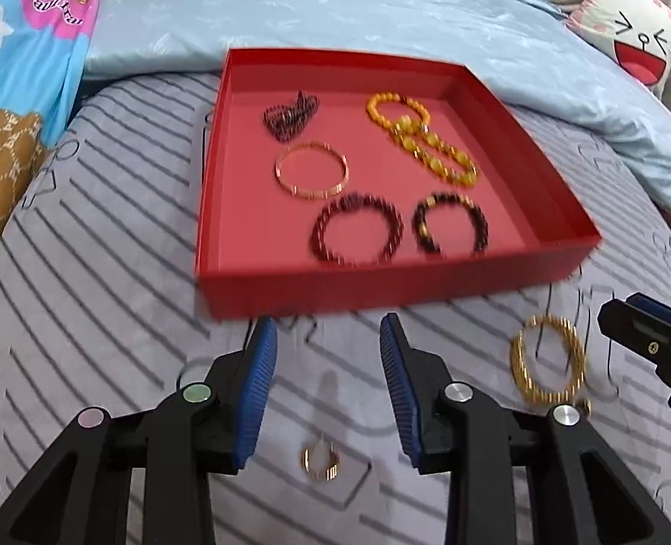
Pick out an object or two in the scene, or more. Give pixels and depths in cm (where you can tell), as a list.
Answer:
- grey striped bedsheet [100,293]: 18.3 cm
- small gold ring [319,462]
- thin rose-gold bangle [311,169]

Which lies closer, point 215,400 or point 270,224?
point 215,400

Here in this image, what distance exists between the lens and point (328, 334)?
0.195 metres

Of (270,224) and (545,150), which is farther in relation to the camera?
(545,150)

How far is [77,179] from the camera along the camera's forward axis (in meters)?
0.225

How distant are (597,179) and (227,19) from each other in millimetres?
466

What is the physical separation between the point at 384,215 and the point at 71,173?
0.246 metres

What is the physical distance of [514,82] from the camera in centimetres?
35.8

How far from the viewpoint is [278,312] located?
0.189m

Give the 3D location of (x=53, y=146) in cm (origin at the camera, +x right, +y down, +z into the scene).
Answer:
(-26.8, -11.1, 25.6)

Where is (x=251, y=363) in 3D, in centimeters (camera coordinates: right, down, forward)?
(-2.2, 2.5, 9.5)

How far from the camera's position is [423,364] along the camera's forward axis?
0.312 feet

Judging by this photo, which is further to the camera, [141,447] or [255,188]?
[255,188]

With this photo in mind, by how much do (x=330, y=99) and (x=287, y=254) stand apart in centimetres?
18.6

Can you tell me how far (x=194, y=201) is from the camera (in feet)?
0.762

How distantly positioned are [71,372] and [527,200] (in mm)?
334

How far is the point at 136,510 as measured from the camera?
127mm

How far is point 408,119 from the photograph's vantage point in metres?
0.294
